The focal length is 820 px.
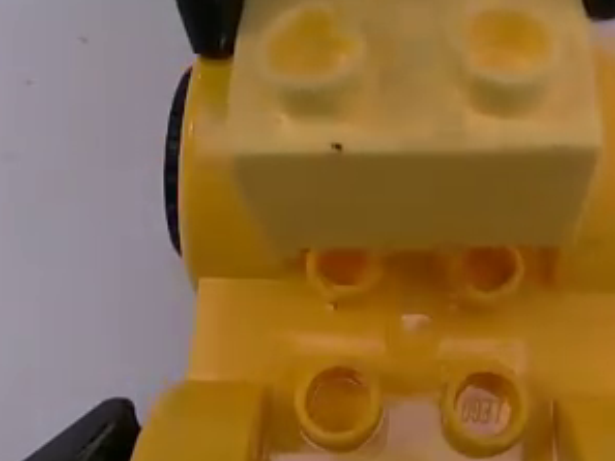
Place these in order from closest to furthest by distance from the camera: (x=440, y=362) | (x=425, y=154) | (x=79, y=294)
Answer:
1. (x=425, y=154)
2. (x=440, y=362)
3. (x=79, y=294)

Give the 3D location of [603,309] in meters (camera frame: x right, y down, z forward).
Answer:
(0.035, 0.009, 0.095)

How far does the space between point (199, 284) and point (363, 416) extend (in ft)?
0.084

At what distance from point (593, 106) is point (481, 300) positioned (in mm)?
32

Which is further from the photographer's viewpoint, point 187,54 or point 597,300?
point 187,54

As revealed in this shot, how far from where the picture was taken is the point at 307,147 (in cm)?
7.1

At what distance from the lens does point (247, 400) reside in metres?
0.089

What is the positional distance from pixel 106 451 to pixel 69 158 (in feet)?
0.180

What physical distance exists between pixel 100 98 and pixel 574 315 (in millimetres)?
81

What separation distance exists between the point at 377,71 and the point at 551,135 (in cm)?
1.6

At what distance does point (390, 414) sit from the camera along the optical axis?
0.092 m

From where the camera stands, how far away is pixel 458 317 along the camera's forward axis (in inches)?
3.73

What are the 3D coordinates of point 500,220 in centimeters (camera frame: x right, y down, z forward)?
(1.9, -0.1, 7.9)

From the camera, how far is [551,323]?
0.094 metres

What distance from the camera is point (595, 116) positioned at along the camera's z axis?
0.225 feet

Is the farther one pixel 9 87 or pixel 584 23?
pixel 9 87

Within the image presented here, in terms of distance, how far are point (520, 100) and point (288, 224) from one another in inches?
1.06

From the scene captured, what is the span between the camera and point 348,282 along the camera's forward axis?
0.096 metres

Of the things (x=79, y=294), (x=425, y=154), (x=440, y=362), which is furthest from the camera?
(x=79, y=294)

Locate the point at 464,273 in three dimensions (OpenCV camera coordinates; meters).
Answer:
(0.019, 0.005, 0.095)

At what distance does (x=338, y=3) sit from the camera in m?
0.075

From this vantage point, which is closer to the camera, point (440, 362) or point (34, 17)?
point (440, 362)

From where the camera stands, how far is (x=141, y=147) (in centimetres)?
12.9
